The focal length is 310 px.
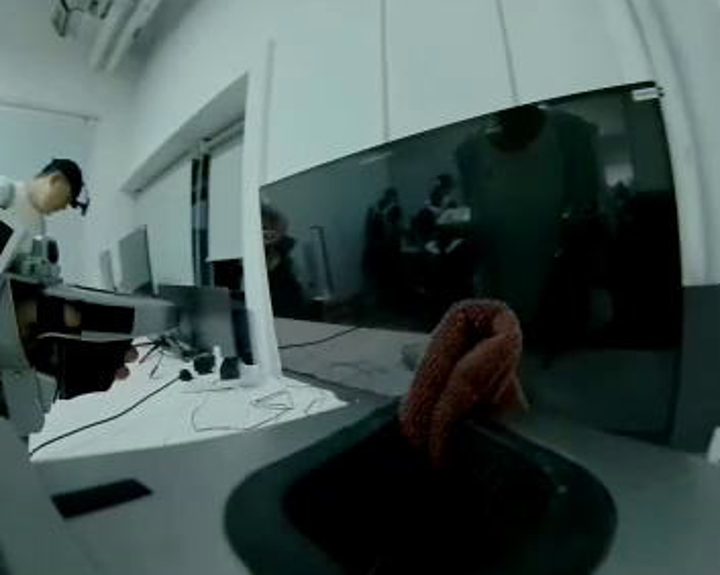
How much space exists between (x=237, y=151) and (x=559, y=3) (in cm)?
141.3

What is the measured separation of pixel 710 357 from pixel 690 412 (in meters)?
0.081

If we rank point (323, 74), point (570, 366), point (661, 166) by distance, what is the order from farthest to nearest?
point (323, 74), point (570, 366), point (661, 166)

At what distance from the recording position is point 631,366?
8.66 inches

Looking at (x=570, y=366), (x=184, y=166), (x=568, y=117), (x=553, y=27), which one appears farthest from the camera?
(x=184, y=166)

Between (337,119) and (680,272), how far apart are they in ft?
2.619

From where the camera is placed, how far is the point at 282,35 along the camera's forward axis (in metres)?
0.892

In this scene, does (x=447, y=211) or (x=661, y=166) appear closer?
(x=661, y=166)

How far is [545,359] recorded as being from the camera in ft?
0.910

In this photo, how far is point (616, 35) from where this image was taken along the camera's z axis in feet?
0.865

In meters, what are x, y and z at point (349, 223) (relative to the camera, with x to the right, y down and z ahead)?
(-0.016, -0.087, 0.423)

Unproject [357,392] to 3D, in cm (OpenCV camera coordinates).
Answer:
(-0.6, 16.3, 48.4)

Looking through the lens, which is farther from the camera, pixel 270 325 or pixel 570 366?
pixel 270 325

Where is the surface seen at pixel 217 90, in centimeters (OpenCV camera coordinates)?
(-63.3, -78.5, 112.7)

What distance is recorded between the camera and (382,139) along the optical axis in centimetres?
67.1

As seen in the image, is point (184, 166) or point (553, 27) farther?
point (184, 166)

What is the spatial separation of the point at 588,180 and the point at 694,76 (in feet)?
1.362

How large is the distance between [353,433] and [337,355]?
415 millimetres

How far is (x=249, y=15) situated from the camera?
1.036m

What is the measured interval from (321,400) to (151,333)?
535 mm

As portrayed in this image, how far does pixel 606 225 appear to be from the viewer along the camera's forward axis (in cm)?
21.4

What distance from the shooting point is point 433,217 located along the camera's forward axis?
0.333 meters

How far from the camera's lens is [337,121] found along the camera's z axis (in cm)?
75.3
